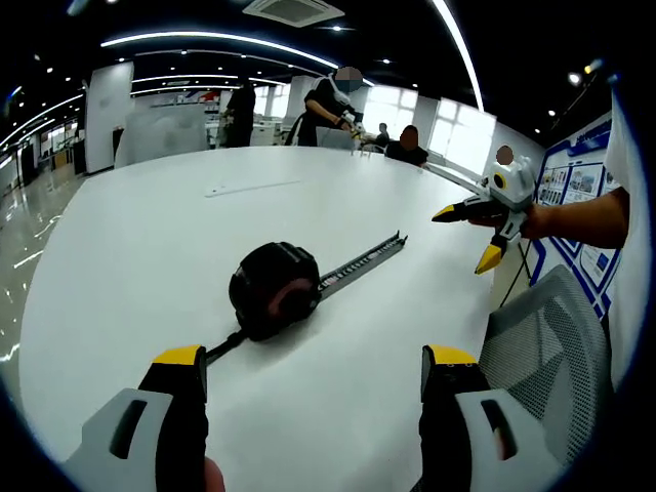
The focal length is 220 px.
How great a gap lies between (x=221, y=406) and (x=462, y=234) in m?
0.677

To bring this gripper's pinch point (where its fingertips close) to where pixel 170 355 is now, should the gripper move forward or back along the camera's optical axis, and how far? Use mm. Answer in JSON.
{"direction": "back", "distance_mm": 42}

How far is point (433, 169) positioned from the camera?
109.43 inches

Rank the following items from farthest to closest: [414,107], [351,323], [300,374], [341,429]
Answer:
[414,107] → [351,323] → [300,374] → [341,429]

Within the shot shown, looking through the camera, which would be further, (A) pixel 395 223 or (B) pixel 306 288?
(A) pixel 395 223

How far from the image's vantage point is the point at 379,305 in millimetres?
263

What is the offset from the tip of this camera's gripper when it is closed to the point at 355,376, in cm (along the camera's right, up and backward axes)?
(2.6, -6.1, -6.2)

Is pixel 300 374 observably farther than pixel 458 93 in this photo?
No

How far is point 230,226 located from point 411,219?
17.46 inches

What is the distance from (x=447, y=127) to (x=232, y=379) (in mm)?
6258

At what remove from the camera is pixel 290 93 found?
4.981 meters

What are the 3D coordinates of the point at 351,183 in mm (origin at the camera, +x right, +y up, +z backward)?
(94, 222, -710)

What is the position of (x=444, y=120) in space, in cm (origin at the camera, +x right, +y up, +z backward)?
(316.7, 338.0, -428.8)

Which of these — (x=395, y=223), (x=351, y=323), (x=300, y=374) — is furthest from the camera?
(x=395, y=223)

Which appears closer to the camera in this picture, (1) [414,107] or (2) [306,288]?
(2) [306,288]

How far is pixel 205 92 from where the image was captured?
4.316m

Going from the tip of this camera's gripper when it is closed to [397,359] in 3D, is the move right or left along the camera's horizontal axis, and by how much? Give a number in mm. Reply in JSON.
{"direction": "right", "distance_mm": 75}

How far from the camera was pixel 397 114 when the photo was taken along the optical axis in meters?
4.979

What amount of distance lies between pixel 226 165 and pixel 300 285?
668mm

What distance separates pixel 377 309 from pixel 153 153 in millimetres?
1103

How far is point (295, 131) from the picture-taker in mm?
1506

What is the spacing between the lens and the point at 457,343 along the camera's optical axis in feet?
0.728

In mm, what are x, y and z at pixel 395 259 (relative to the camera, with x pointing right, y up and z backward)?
(124, -18, -362)

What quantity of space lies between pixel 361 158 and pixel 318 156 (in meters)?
0.392

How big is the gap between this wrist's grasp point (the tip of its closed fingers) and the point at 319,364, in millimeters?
85

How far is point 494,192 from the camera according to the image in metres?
0.261

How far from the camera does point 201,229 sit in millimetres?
328
